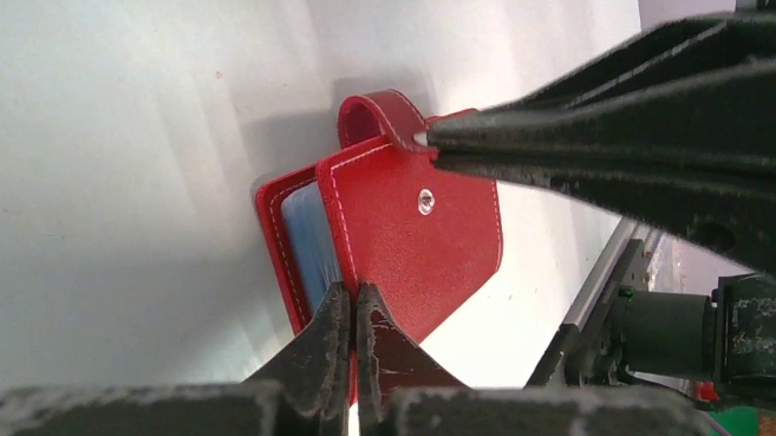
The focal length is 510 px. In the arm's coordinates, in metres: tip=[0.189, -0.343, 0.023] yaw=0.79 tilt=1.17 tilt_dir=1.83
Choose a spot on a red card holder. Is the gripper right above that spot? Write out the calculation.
Red card holder: pixel (411, 214)
Going straight down, the gripper lands at: (311, 292)
Offset right in the image: about 0.017 m
Offset up in the image: about 0.024 m
Image right, in the arm's axes = (cos(yaw), sin(yaw)) = (cos(0.79), sin(0.79)) = (0.704, 0.710)
Image up, in the arm's axes = (-sin(yaw), cos(yaw)) = (-0.710, 0.704)
Move = offset right * image right + offset up * image up = 0.017 * (0.704, 0.710) + 0.024 * (-0.710, 0.704) = (-0.005, 0.029) m
Goal = tip + move = (0.189, -0.343) + (-0.005, 0.029) = (0.184, -0.314) m
Distance to move = sqrt((-0.005)^2 + 0.029^2) = 0.029 m
Lined up (within 0.02 m)? 0.029 >= 0.02, so no
